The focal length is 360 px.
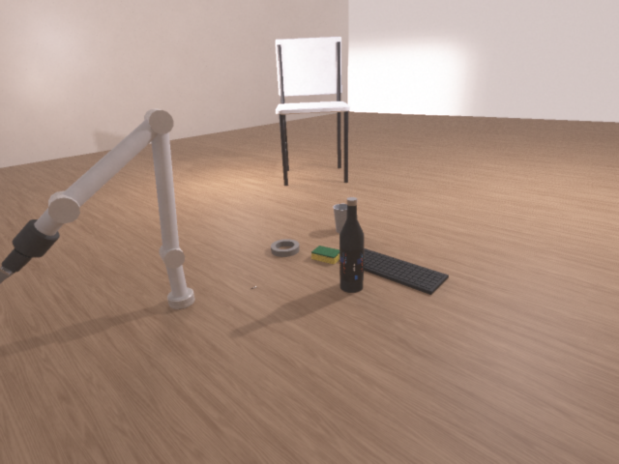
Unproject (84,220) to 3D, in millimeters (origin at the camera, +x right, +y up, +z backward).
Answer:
(-1150, 57, -1851)

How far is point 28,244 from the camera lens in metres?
0.805

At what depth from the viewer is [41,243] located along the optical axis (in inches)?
32.03

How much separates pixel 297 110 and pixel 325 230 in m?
0.858

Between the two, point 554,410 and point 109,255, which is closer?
point 554,410

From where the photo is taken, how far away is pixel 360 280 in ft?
3.732

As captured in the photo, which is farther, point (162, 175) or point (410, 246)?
point (410, 246)

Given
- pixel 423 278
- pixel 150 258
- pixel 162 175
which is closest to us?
pixel 162 175

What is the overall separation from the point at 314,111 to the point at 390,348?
155.6 cm

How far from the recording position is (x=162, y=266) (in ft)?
4.475

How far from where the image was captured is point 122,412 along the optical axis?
76.8 centimetres

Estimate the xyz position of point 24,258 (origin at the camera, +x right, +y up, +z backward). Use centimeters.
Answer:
(-64.0, -6.0, -81.3)

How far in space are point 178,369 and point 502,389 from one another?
2.427 feet

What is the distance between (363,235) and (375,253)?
0.283m

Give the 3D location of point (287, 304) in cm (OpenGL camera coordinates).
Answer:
(-6.7, -22.0, -110.6)

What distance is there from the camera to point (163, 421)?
2.436 ft

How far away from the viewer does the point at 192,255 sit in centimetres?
143.5

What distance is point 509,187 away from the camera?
2.071m

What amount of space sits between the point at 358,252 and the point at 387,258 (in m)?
0.264

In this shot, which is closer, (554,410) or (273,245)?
(554,410)

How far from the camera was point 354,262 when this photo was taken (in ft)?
3.615

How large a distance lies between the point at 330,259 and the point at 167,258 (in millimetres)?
559

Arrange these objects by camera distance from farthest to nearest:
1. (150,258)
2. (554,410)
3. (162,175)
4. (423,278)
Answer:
(150,258)
(423,278)
(162,175)
(554,410)
